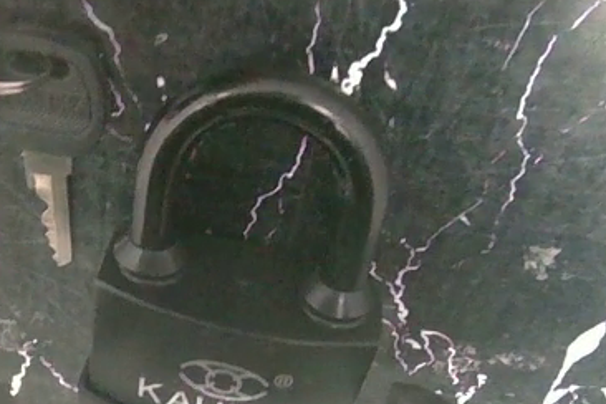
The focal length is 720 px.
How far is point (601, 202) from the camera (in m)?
0.120
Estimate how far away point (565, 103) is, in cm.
10.9
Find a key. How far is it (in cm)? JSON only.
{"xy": [48, 116], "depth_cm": 12.3}
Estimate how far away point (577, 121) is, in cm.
11.1
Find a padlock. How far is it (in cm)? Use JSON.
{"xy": [239, 328], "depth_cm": 12.5}
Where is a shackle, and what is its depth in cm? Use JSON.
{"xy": [302, 101], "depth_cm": 10.4}
